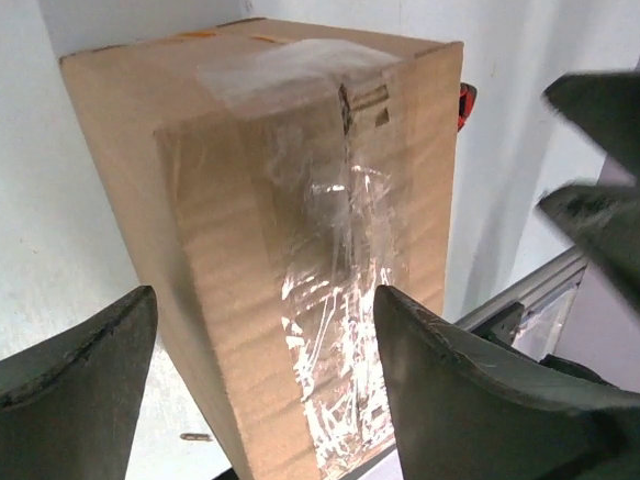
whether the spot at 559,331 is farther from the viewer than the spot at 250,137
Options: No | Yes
Yes

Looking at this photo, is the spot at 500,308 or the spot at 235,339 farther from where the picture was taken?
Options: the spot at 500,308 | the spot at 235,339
the spot at 500,308

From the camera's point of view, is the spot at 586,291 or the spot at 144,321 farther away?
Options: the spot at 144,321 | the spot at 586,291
the spot at 586,291

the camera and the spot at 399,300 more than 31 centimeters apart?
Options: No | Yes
No

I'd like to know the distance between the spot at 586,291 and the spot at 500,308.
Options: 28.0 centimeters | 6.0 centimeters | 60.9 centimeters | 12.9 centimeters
28.0 centimeters

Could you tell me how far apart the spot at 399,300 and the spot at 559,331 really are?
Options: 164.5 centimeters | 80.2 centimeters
80.2 centimeters

